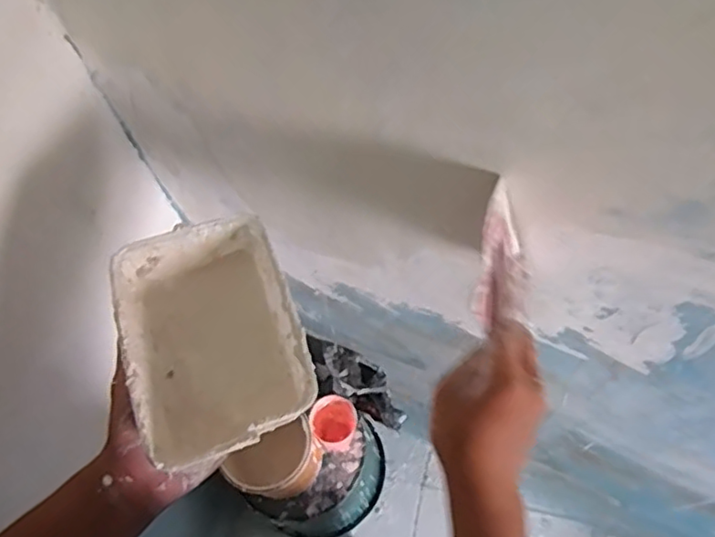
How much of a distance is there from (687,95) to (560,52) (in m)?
0.068

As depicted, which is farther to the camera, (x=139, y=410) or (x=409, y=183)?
(x=409, y=183)

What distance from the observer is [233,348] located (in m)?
0.479

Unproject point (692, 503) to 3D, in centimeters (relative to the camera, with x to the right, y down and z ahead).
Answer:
(51.3, 36.0, 94.0)

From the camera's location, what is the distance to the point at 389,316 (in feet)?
2.715

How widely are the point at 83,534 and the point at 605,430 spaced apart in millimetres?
675

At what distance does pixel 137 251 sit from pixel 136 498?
0.589 ft

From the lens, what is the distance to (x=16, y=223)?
22.13 inches

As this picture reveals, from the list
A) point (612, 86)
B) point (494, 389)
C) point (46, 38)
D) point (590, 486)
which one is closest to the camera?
point (612, 86)

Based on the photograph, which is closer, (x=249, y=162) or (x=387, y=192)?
(x=387, y=192)

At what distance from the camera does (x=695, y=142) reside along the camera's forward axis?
33.8cm

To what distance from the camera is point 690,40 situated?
0.949ft

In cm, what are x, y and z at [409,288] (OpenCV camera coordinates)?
(6.1, 2.3, 72.4)

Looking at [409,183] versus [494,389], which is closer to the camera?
[494,389]

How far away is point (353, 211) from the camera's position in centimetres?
61.5

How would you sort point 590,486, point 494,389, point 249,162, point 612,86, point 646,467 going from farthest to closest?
point 590,486, point 646,467, point 249,162, point 494,389, point 612,86

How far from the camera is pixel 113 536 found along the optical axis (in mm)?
439

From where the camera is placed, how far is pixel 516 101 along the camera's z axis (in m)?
0.379

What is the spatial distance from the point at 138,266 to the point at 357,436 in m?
0.788

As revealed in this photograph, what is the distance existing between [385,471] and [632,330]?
1.018 m

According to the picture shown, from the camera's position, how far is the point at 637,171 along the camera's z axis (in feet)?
1.240

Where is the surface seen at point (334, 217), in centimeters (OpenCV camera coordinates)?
(-2.4, -5.3, 64.4)

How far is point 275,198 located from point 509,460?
14.99 inches
